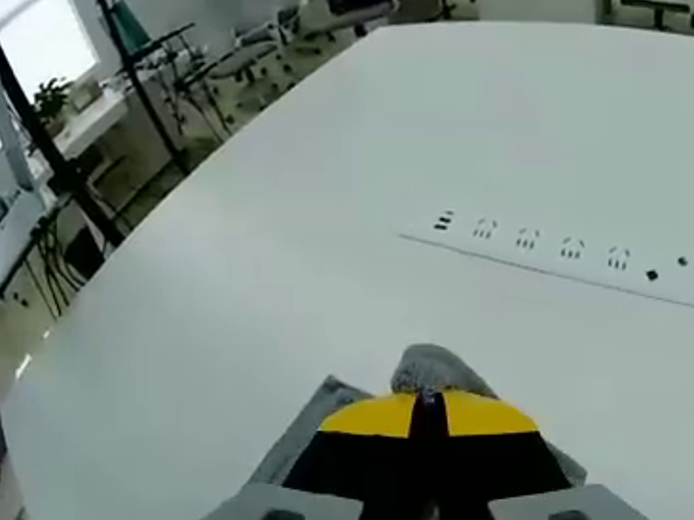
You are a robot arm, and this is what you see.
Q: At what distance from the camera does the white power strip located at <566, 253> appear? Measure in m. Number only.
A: 0.31
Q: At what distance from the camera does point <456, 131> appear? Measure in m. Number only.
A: 0.48
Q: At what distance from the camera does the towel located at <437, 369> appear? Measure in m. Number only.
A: 0.13
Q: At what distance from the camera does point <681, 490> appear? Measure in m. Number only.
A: 0.15
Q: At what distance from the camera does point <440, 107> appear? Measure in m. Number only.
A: 0.54
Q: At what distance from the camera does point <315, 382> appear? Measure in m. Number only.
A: 0.32
